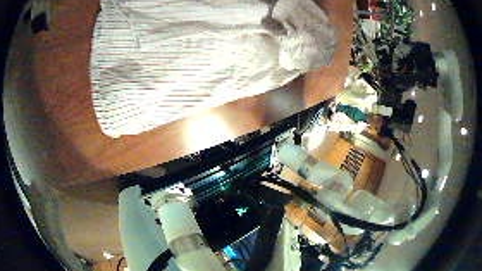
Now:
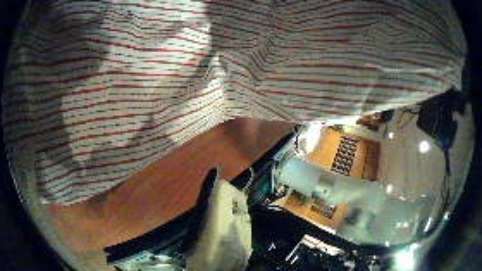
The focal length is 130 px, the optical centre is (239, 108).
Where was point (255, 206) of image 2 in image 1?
[256, 174]
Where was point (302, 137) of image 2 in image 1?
[305, 135]
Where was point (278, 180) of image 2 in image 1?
[275, 157]
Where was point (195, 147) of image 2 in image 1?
[238, 109]
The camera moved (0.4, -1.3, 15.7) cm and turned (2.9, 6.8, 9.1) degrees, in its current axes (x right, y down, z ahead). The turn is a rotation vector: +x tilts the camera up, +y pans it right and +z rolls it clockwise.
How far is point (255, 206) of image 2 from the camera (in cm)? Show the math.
Match in image 1: (256, 174)
Lens distortion: too large to triangulate
Depth ≈ 33.9 cm
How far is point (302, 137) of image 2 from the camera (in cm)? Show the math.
Match in image 1: (305, 135)
Lens distortion: too large to triangulate
Depth ≈ 86.0 cm
